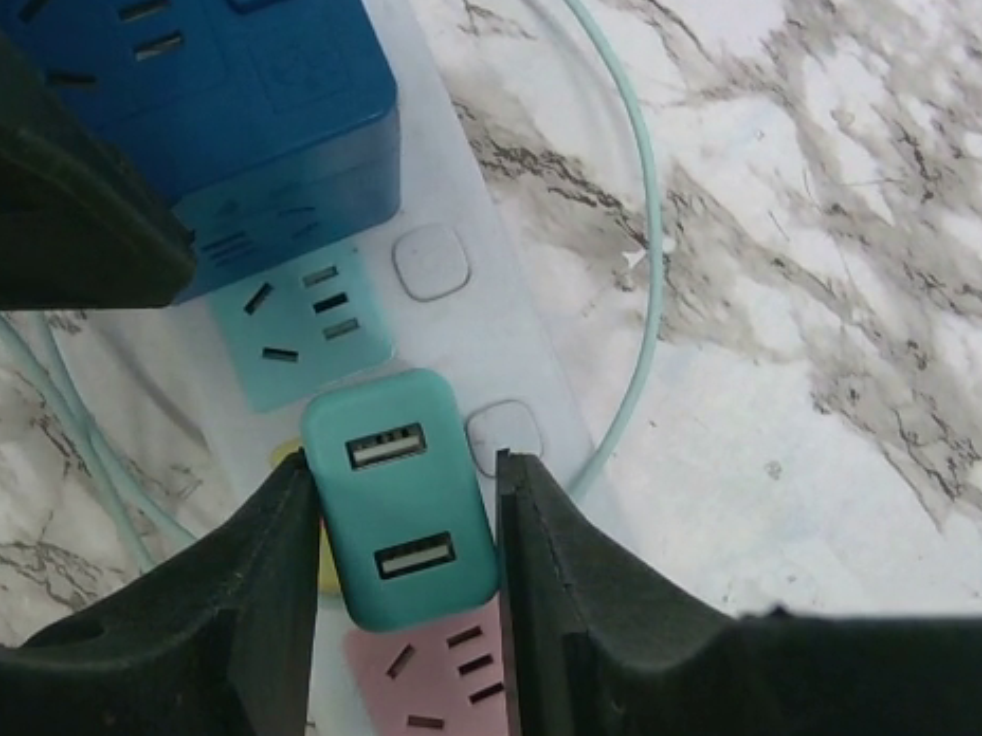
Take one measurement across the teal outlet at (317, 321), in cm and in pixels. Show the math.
Physical span ≈ 3.6 cm
Endpoints: (231, 356), (375, 298)
Span in pixels = √((375 - 231)² + (356 - 298)²) = 155 px
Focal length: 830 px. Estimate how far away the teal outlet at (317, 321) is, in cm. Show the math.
Distance = focal length × physical span / span in pixels = 830 × 3.6 / 155 = 19.3 cm
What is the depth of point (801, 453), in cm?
21.5
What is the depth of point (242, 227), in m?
0.15
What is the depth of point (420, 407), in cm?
13.4
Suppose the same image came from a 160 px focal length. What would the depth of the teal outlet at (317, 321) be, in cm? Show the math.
Distance = focal length × physical span / span in pixels = 160 × 3.6 / 155 = 3.7 cm
